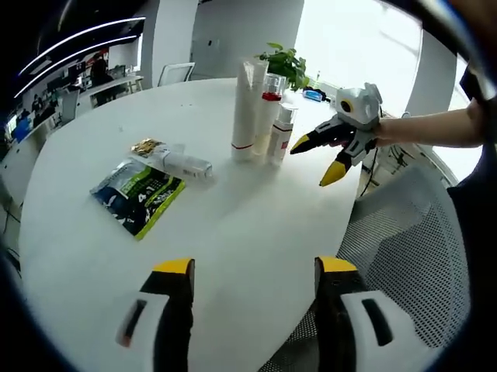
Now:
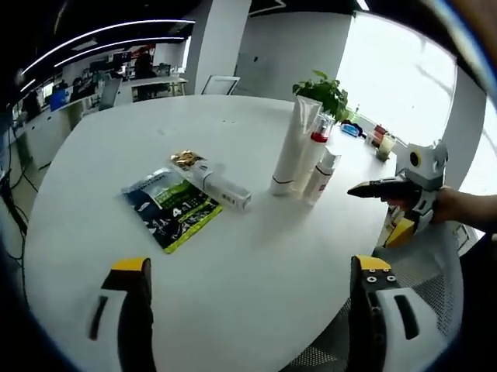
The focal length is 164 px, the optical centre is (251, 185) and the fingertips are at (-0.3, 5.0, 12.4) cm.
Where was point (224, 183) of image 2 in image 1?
[182, 159]
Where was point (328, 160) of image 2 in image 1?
[285, 115]
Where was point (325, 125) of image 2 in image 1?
[276, 84]
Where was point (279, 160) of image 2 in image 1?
[234, 125]
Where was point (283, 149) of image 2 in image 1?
[236, 114]
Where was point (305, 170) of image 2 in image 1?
[263, 131]
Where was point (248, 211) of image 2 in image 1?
[212, 182]
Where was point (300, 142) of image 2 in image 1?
[251, 104]
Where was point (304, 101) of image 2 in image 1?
[248, 62]
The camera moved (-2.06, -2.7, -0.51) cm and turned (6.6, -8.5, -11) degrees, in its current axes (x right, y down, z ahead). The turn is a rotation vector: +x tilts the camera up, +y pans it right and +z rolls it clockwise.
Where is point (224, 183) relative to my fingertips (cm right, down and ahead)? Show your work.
In image 1: (182, 159)
Lens distortion: too large to triangulate
Estimated depth ≈ 27.3 cm
Right of the camera = (x − centre x) × depth ÷ focal length = (224 − 251) × 27.3 ÷ 164 = -4.5 cm
Down from the camera = (y − centre y) × depth ÷ focal length = (183 − 185) × 27.3 ÷ 164 = -0.3 cm
From the fingertips = (right, down, depth) − fingertips = (-4.5, -0.3, 27.3) − (-0.3, 5.0, 12.4) = (-4.2, -5.3, 14.9) cm
Is that point where the fingertips would close? no
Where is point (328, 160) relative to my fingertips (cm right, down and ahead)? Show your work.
In image 1: (285, 115)
Lens distortion: too large to triangulate
Estimated depth ≈ 24.9 cm
Right of the camera ≈ 12.8 cm
Down from the camera ≈ -4.2 cm
From the fingertips = (right, down, depth) − fingertips = (12.8, -4.2, 24.9) − (-0.3, 5.0, 12.4) = (13.1, -9.2, 12.5) cm
Is that point where the fingertips would close? no
